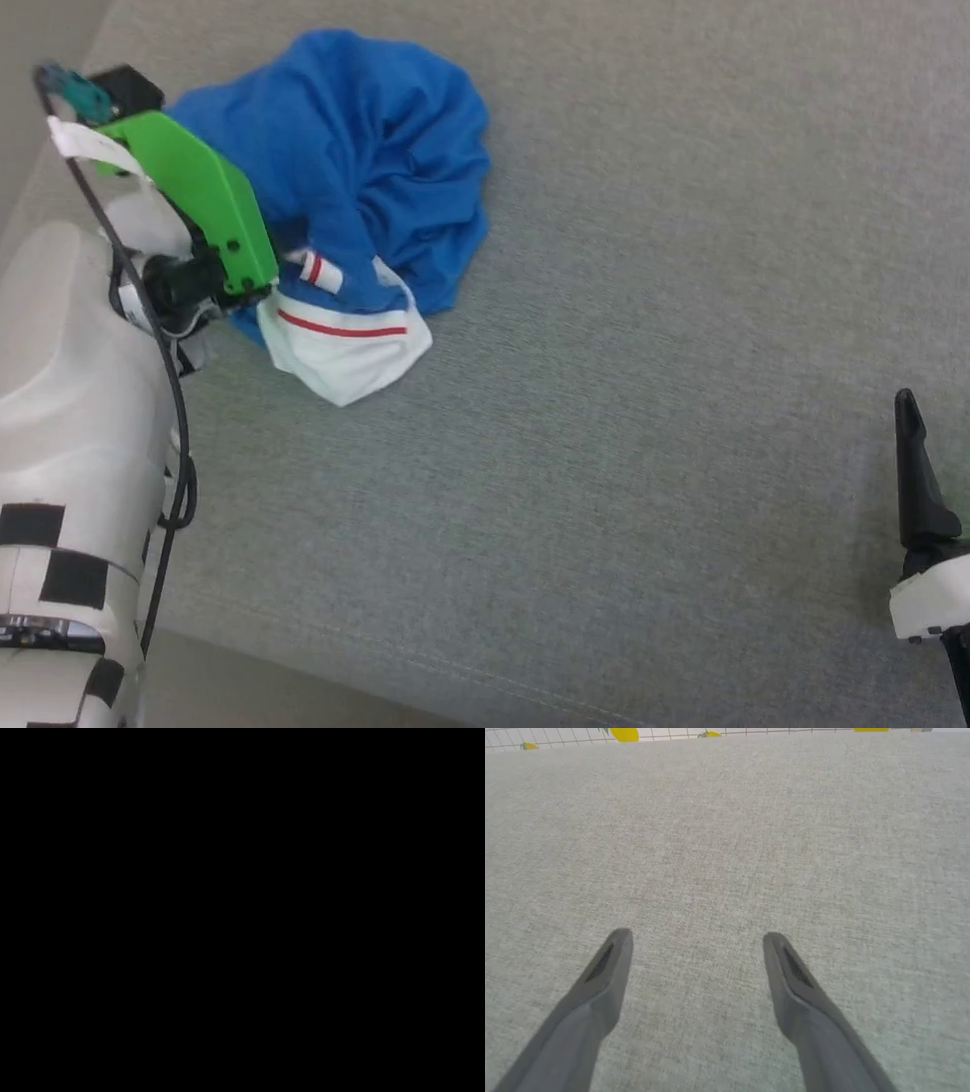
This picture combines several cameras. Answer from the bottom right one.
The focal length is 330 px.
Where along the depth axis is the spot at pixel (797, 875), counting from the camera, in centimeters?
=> 15.6 cm.
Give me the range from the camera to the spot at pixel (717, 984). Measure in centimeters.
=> 12.1 cm.
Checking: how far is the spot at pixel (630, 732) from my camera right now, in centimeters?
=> 82.1 cm.
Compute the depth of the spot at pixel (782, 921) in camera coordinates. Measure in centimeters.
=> 13.8 cm.
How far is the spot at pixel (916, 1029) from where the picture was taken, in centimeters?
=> 10.8 cm.
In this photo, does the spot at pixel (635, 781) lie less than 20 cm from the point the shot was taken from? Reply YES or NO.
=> NO.
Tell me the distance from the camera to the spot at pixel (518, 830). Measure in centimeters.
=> 20.8 cm.
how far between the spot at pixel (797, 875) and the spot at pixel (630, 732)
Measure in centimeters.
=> 84.7 cm.
